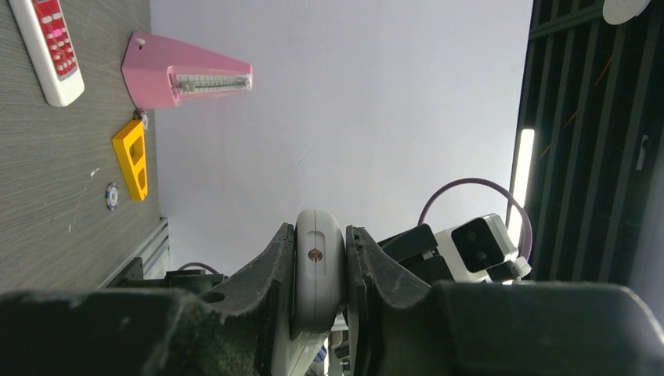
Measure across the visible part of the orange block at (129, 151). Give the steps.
Actual span ≈ 12.5 cm
Edges: (127, 124), (133, 199)
Span in pixels = sqrt((133 - 127)^2 + (199 - 124)^2) = 75 px
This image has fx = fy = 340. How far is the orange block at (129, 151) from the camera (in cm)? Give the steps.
Depth = focal length * actual span / span in pixels = 340 * 12.5 / 75 = 56.7 cm
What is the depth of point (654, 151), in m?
1.890
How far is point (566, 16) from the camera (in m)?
2.237
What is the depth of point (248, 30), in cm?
74.7
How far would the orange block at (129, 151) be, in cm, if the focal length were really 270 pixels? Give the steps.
Depth = focal length * actual span / span in pixels = 270 * 12.5 / 75 = 45.0 cm
